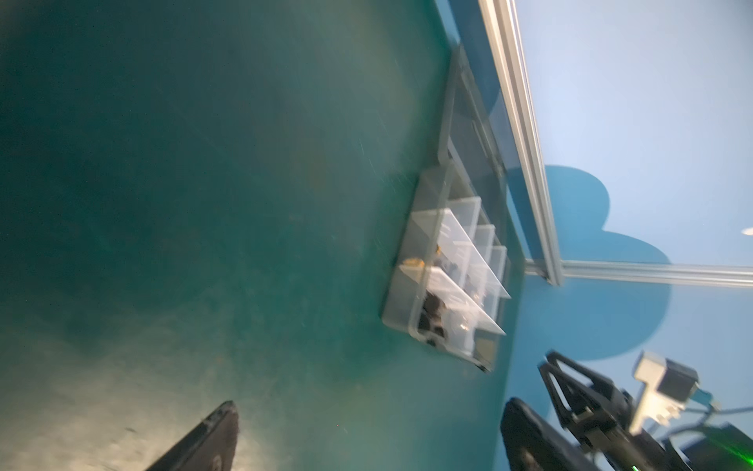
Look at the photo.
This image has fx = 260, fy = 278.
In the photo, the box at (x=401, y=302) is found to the right of the gripper.
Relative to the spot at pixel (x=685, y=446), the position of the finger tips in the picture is higher.
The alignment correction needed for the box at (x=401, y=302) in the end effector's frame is 3.0 cm right and 8.7 cm down.
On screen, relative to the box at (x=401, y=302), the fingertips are lower.
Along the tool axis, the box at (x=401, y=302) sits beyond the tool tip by 15.9 cm.
